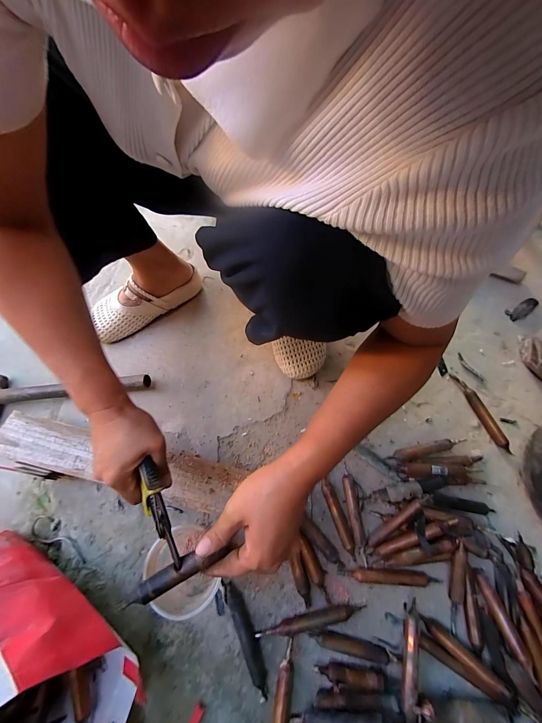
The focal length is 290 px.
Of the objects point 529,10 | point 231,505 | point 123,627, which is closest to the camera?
point 529,10

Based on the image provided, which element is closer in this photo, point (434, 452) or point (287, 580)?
point (287, 580)

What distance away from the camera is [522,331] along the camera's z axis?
0.592 meters

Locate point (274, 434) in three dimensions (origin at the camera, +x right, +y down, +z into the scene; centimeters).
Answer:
(0.6, 13.2, 52.7)

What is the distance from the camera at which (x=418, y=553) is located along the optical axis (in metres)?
0.423

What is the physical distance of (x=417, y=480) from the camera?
0.469m

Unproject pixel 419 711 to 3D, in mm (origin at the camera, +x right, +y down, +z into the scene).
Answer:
(178, 418, 348)

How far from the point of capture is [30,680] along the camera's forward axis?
0.268 meters

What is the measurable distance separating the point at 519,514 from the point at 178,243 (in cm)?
86.3

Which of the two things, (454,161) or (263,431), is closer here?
(454,161)

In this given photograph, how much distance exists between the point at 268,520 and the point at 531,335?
634 mm

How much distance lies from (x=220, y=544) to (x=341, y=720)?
302 millimetres

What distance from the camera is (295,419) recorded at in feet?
1.764

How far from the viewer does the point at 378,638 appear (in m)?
0.410

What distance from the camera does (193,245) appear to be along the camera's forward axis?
0.696 metres

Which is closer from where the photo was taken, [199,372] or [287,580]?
[287,580]

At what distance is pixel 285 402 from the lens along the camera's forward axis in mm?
549

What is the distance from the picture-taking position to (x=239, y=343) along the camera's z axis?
0.590 metres

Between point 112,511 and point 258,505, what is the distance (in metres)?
0.349

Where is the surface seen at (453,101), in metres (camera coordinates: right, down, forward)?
(0.072, -0.102, 0.115)

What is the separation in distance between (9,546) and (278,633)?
1.331 ft

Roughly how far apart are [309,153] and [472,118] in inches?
3.02

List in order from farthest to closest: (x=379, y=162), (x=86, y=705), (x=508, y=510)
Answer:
(x=508, y=510), (x=86, y=705), (x=379, y=162)
